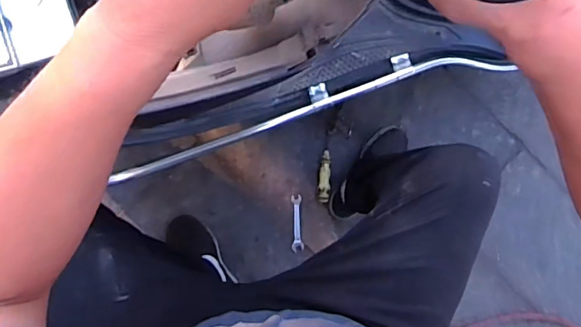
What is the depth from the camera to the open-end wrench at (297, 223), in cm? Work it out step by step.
Edge pixels: (297, 194), (297, 251)
Actual span across the line of sight ≈ 14.0 cm
Apparent span = 251 - 194 = 57 px
Focal length ≈ 460 px
Depth = focal length · actual span / apparent span = 460 · 14.0 / 57 = 113.0 cm
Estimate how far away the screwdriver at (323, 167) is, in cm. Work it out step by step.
Edge pixels: (326, 131), (326, 203)
Actual span across the line of sight ≈ 17.8 cm
Apparent span = 203 - 131 = 72 px
Depth = focal length · actual span / apparent span = 460 · 17.8 / 72 = 113.7 cm
